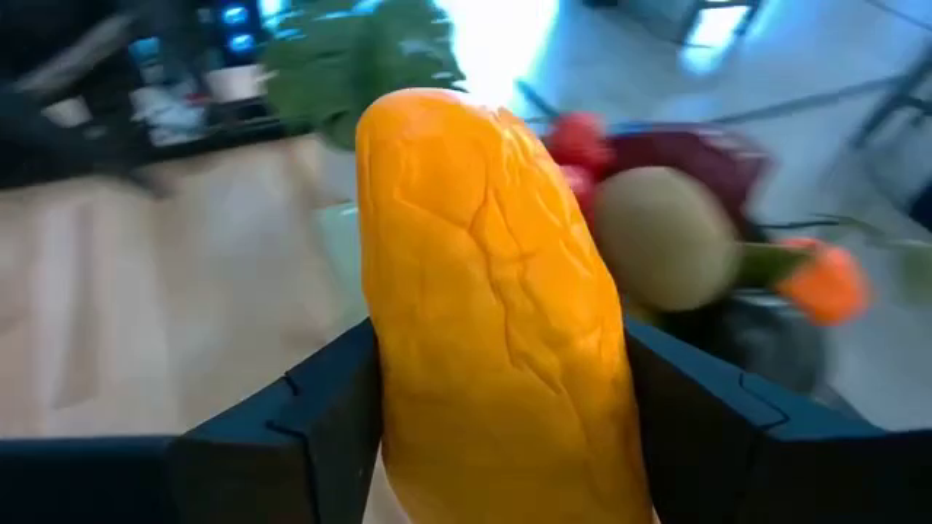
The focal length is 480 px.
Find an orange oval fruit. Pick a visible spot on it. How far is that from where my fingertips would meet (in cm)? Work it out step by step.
Where the fingertips would meet: at (509, 340), depth ≈ 10.9 cm
Orange oval fruit: at (495, 291), depth ≈ 8.3 cm
Forward = object depth - fingertip depth = 8.3 - 10.9 = -2.6 cm
Right of the fingertips ≈ -0.5 cm
Down from the fingertips ≈ -1.3 cm
Total distance = √(forward² + right² + down²) = √((-2.6)² + (-0.5)² + (-1.3)²) = 2.9 cm
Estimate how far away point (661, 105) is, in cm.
247.1
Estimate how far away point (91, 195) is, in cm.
50.5
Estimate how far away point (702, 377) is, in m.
0.073
